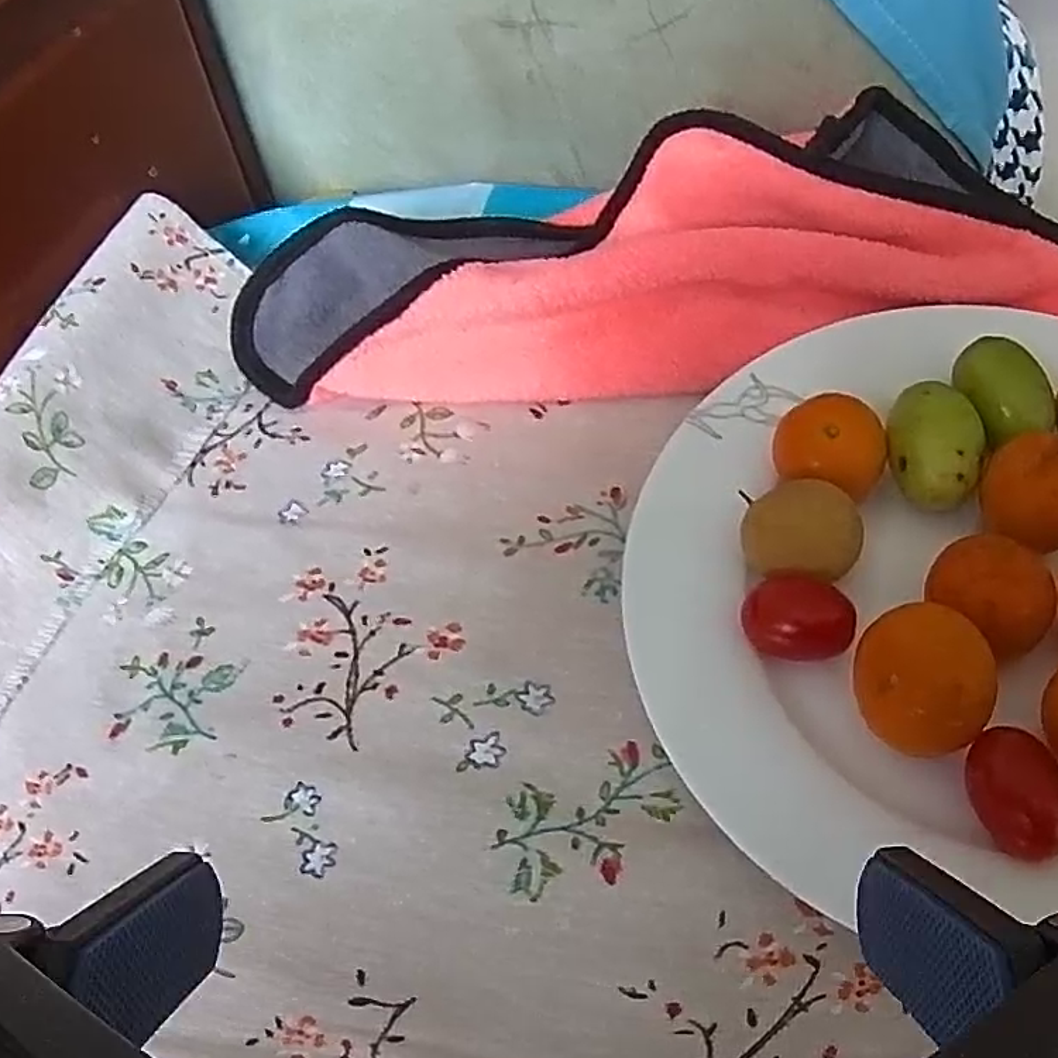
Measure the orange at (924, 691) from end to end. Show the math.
Actual span ≈ 3.3 cm
Endpoints: (924, 603), (924, 755)
Span in the image = 755 − 603 = 152 px
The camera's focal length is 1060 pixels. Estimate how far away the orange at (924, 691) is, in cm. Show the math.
Distance = focal length × actual span ÷ span in the image = 1060 × 3.3 ÷ 152 = 23.0 cm
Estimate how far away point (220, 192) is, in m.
0.418
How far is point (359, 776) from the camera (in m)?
0.251
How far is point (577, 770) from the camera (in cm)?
24.5
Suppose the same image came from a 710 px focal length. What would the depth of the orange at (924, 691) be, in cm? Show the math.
Distance = focal length × actual span ÷ span in the image = 710 × 3.3 ÷ 152 = 15.4 cm
